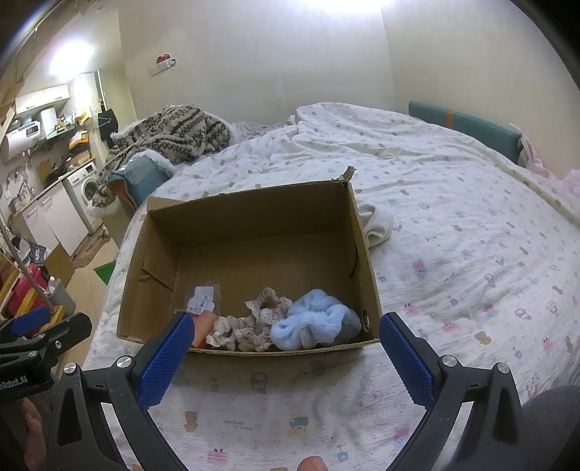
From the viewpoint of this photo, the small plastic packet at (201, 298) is 29 centimetres away.
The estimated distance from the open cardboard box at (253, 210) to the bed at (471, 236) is 39 centimetres.
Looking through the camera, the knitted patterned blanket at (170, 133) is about 72 centimetres away.
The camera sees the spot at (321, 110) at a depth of 118 centimetres.
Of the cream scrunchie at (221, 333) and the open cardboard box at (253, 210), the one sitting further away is the open cardboard box.
